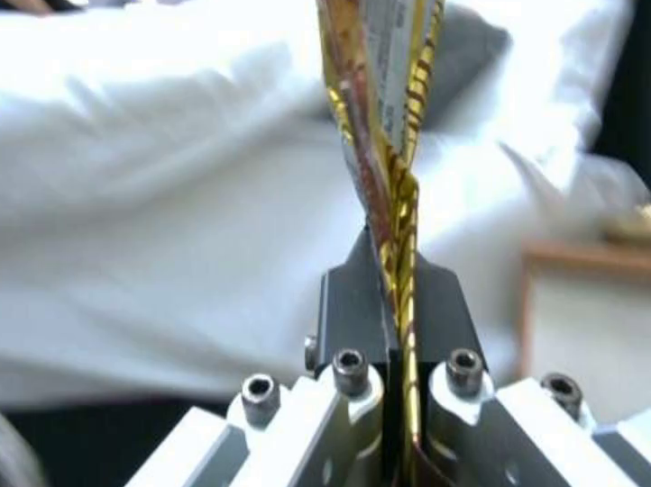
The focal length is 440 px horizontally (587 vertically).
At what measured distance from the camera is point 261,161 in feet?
1.349

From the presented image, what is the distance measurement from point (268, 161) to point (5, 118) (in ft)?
0.644

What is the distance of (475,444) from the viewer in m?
0.084

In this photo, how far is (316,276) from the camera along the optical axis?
421mm

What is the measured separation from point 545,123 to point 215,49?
398mm

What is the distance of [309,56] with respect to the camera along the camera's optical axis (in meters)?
0.412

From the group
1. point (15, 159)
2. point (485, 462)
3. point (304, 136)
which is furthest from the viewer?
point (304, 136)

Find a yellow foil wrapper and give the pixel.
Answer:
(389, 78)

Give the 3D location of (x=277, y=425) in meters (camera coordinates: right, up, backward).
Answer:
(-0.009, -0.024, -0.077)

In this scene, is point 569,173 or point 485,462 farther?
point 569,173

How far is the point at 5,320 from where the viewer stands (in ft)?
1.131

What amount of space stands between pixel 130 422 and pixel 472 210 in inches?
14.85

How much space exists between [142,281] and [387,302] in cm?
31.2

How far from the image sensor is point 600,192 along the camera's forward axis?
52.4cm

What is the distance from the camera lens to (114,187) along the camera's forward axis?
358 mm

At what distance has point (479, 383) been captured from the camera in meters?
0.090

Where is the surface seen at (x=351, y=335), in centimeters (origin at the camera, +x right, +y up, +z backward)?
(0.6, -1.7, -10.5)

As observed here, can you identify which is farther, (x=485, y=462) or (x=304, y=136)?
(x=304, y=136)
